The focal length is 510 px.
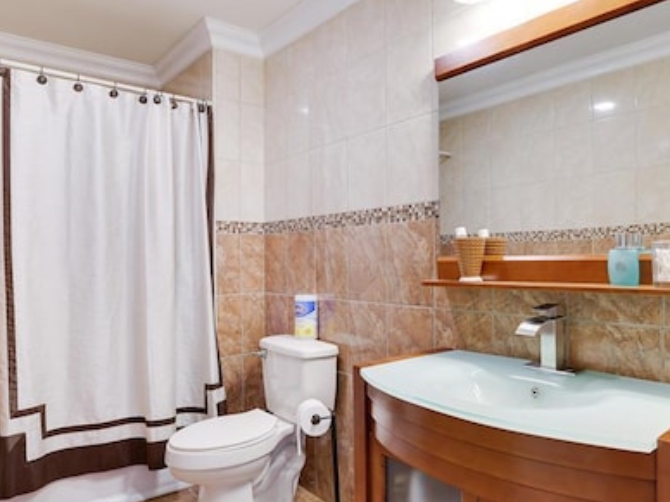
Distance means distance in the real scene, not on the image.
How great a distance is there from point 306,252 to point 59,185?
1.10 meters

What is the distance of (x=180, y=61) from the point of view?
2975 mm

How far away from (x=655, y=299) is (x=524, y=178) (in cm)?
51

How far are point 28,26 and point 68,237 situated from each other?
1.22 metres

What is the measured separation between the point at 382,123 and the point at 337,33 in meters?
0.55

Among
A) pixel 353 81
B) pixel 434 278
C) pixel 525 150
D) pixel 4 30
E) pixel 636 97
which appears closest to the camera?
pixel 636 97

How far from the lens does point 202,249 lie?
2.49 m

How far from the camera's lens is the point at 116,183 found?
7.69 feet

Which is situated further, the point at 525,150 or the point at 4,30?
the point at 4,30

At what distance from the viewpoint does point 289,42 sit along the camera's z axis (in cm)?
262

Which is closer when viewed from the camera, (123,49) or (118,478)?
(118,478)

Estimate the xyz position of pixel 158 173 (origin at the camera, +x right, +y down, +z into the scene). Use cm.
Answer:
(-81, -36, 240)

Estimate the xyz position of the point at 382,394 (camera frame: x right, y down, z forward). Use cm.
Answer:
(13, 40, 141)

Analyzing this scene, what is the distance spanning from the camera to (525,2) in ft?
5.17

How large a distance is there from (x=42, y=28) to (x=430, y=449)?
276 cm

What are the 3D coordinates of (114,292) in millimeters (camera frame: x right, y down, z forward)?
(-974, 185, 2321)

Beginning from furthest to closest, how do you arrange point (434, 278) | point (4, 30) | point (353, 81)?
point (4, 30), point (353, 81), point (434, 278)

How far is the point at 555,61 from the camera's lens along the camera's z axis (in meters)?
1.49

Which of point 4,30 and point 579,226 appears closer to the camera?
point 579,226

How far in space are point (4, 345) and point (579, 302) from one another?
2.09 metres

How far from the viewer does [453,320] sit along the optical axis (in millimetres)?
1795

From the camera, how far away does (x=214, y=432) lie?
208 centimetres

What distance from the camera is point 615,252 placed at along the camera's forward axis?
1.25m
